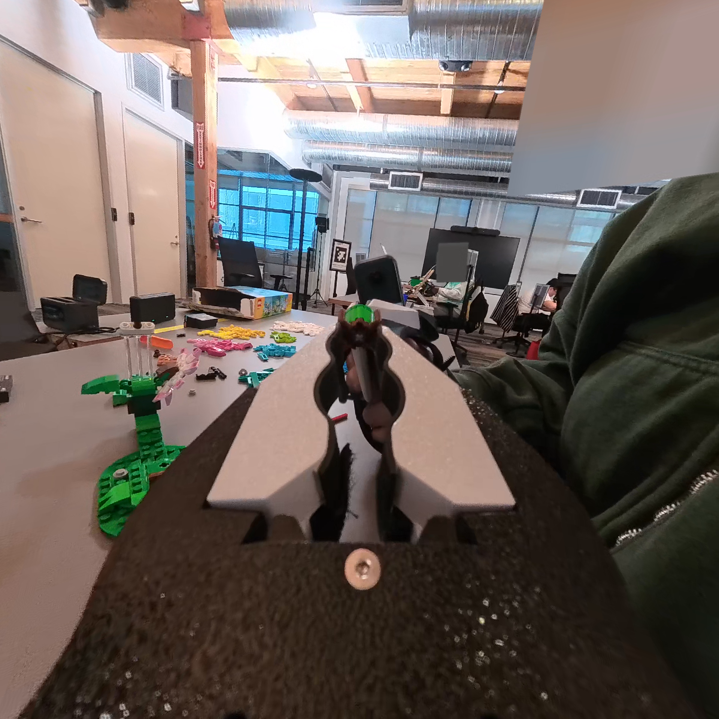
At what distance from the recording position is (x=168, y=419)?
292 mm

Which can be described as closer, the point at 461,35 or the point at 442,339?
the point at 442,339

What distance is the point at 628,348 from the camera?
0.671ft

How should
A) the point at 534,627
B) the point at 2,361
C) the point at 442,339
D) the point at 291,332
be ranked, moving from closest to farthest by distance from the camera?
the point at 534,627
the point at 2,361
the point at 291,332
the point at 442,339

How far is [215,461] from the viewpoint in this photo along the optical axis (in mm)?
72

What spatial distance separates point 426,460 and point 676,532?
140 mm

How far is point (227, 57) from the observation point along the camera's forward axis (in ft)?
12.855

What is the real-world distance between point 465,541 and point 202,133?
14.416ft

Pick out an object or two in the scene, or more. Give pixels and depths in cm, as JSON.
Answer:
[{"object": "green plant build", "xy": [151, 434], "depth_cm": 24.3}]

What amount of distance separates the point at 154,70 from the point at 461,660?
5.977m

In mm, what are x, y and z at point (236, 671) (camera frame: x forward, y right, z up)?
(40, -16, -41)

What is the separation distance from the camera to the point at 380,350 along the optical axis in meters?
0.126

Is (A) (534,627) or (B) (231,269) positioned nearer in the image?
(A) (534,627)

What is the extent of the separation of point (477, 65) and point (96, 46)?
4256mm

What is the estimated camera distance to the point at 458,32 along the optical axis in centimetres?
220.7

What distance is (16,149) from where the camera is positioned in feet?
9.374

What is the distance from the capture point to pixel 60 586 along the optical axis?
14.2 cm

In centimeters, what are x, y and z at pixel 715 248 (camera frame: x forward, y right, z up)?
(16.7, 19.7, 6.1)
